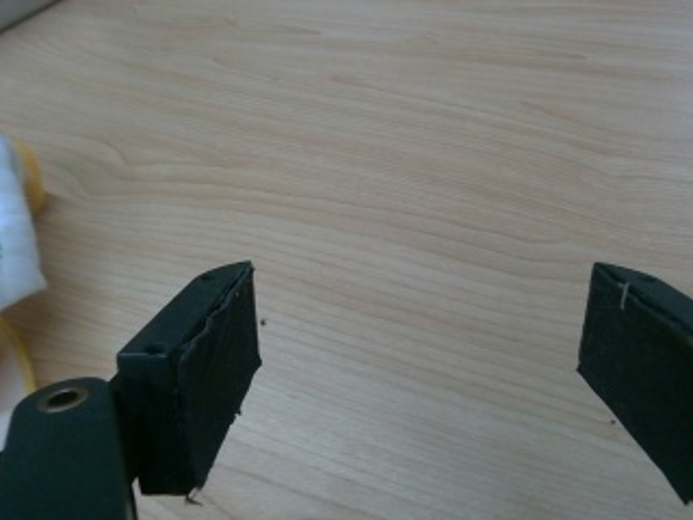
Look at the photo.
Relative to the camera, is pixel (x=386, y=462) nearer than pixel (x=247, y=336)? no
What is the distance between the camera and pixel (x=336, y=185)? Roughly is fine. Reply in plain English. Estimated at 9 inches.
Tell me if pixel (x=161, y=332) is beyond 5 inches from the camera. no
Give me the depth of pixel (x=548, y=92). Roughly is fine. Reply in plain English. Close to 10 inches.
